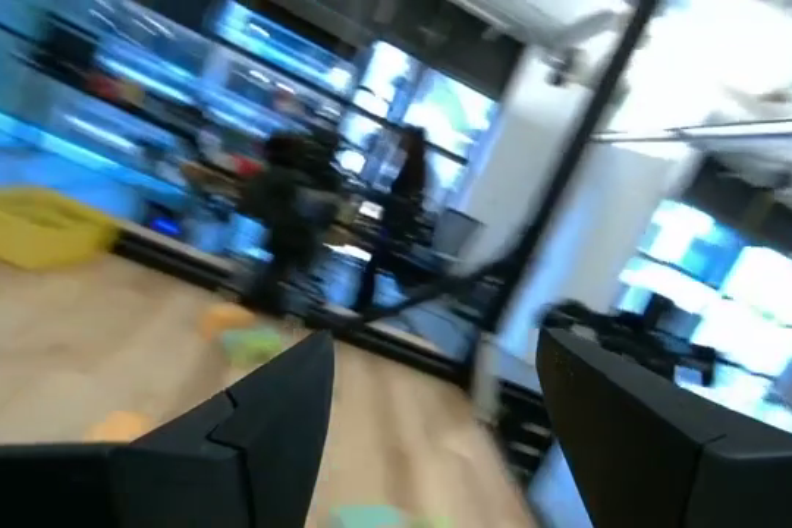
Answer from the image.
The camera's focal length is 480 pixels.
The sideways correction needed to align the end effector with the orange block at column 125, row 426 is 20.3 centimetres to the left.
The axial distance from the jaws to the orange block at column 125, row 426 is 18.4 centimetres.
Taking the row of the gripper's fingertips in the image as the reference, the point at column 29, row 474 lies below it.
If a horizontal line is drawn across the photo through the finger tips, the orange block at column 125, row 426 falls below it.
